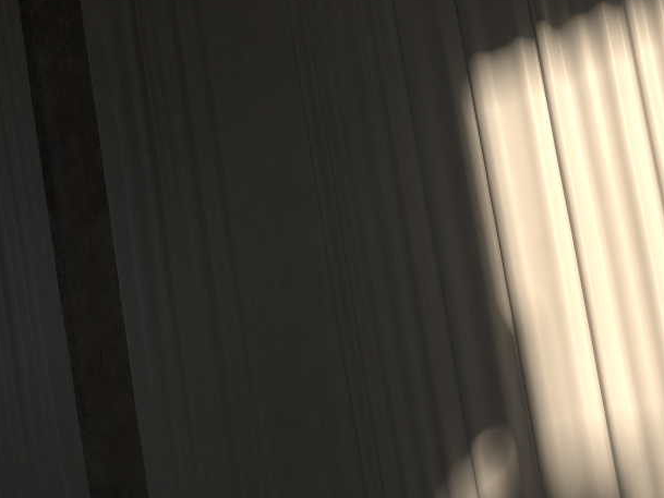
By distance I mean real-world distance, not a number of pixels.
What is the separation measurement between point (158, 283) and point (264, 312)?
4.69 ft

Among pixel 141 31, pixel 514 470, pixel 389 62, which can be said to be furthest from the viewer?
pixel 141 31

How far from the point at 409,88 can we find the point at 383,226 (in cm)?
111

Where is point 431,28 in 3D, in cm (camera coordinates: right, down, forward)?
(79, -173, 804)

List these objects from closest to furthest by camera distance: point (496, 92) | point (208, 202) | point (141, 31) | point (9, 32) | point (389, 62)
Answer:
point (496, 92) → point (389, 62) → point (208, 202) → point (141, 31) → point (9, 32)

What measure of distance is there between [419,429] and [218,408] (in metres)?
2.12

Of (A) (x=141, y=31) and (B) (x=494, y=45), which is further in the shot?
(A) (x=141, y=31)

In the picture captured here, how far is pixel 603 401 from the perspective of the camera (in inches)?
271

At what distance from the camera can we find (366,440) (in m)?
7.94

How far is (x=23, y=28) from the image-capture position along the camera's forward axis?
11232 millimetres

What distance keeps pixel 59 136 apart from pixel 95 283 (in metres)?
1.72

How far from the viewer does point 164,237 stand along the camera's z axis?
9476 millimetres

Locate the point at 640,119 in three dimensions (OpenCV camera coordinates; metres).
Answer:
(2.19, -0.90, 7.03)

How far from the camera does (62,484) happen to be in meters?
10.1

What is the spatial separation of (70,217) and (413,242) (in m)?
4.42

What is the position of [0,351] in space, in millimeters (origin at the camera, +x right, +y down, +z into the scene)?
(-3741, 1150, 10748)

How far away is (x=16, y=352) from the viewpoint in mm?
10654

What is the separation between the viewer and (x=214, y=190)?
9.10m

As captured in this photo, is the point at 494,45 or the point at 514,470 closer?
the point at 514,470

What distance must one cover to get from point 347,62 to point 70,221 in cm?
382

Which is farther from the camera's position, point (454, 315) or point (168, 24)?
point (168, 24)

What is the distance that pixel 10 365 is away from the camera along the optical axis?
10.7 meters

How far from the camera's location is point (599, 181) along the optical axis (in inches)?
279
